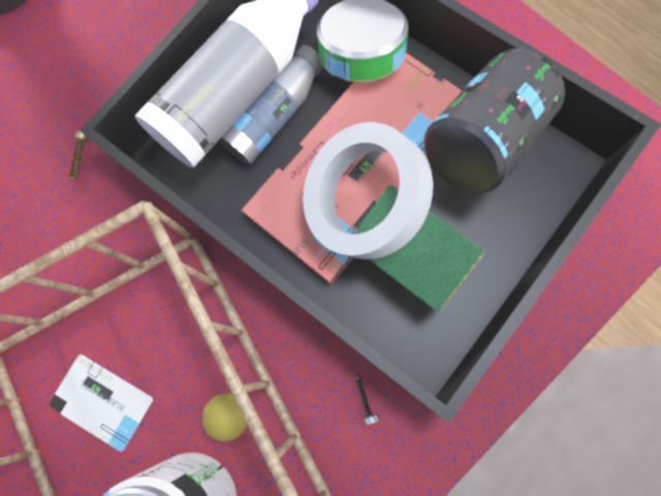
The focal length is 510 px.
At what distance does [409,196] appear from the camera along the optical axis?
1.249 feet

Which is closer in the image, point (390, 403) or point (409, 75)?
point (390, 403)

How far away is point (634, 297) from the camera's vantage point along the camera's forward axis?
4.172 feet

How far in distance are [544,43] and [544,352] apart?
12.33 inches

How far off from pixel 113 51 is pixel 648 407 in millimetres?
874

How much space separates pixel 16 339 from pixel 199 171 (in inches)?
9.34

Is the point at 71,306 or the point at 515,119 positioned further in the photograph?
the point at 71,306

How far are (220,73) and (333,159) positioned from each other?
0.12 meters

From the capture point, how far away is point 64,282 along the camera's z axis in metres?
0.50

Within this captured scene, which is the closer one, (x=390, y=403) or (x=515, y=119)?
(x=515, y=119)

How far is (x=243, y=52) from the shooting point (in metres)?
0.43

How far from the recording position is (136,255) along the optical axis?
50.4cm

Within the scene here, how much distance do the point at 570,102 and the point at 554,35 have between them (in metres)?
0.11

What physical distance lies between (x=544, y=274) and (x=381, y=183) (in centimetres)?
16.5

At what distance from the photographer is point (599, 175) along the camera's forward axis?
46.4 centimetres

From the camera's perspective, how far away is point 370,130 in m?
0.41

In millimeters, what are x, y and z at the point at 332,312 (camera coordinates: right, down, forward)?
(1, 60, 475)

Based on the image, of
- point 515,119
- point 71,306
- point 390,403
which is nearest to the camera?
point 515,119

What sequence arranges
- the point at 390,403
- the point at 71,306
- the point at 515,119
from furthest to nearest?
the point at 71,306
the point at 390,403
the point at 515,119

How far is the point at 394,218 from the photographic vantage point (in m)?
0.39

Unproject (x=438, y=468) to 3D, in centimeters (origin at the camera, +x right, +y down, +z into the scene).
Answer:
(9.4, 19.2, 44.2)

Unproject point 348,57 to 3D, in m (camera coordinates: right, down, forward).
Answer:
(0.016, -0.171, 0.455)

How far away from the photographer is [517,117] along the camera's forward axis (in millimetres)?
390
